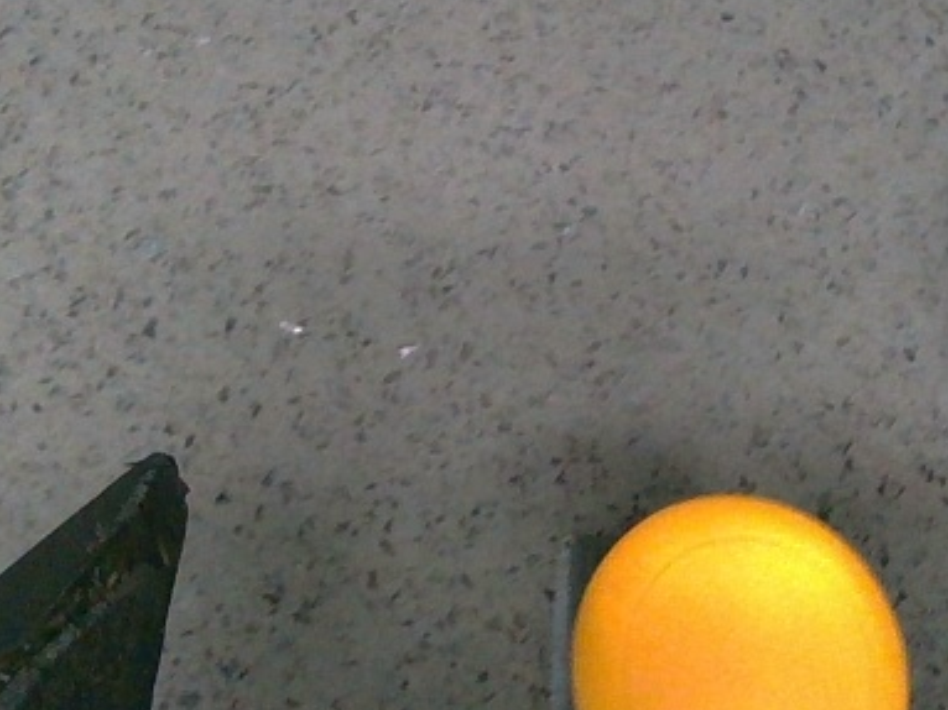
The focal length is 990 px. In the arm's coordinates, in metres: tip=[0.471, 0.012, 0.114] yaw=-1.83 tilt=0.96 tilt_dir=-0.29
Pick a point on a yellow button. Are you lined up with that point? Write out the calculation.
Yellow button: at (741, 664)
Where the gripper would land if lowered straight down: (511, 576)
Offset right in the image ≈ 0.018 m
Offset up in the image ≈ -0.018 m
Image right, in the arm's axes = (cos(yaw), sin(yaw)) = (cos(-1.83), sin(-1.83)) = (-0.256, -0.967)
Image up, in the arm's axes = (-sin(yaw), cos(yaw)) = (0.967, -0.256)
Move = offset right × image right + offset up × image up = 0.018 × (-0.256, -0.967) + (-0.018) × (0.967, -0.256) = (-0.022, -0.013) m
New position = tip + move = (0.471, 0.012) + (-0.022, -0.013) = (0.449, -0.001) m
Distance to move = √((-0.022)² + (-0.013)²) = 0.026 m
Lined up (within 0.02 m)? 0.026 ≥ 0.02, so no
